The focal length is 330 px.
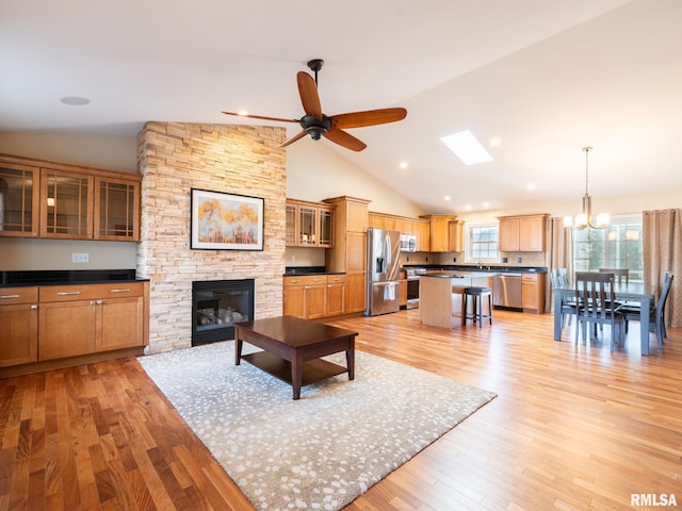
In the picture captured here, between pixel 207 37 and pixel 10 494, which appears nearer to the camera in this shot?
pixel 10 494

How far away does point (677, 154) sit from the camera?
5.19 meters

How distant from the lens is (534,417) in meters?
2.60

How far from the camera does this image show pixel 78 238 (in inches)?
157

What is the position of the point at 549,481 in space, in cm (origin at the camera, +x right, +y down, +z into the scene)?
(116, 126, 185)

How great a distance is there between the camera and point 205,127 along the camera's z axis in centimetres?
476

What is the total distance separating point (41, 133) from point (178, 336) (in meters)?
3.00

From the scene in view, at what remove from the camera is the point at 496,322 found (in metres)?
6.49

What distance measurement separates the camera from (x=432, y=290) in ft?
19.9

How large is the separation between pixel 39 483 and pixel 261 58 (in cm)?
333

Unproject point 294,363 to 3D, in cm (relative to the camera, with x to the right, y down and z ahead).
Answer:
(-40, 94, 286)

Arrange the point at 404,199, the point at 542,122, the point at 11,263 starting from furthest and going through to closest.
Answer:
the point at 404,199 > the point at 542,122 > the point at 11,263

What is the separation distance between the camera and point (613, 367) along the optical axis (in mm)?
3766

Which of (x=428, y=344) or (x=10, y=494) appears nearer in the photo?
(x=10, y=494)

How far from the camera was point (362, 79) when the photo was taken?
143 inches

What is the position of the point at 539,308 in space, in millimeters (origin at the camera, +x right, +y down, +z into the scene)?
(4554, 1209, 7578)

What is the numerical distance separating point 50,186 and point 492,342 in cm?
606

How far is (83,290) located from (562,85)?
20.9 ft

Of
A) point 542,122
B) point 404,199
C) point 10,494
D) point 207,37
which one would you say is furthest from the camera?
point 404,199

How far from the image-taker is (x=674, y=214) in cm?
618

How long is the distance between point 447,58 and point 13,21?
3.36 m

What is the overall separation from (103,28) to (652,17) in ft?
15.6

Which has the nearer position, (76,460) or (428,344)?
(76,460)
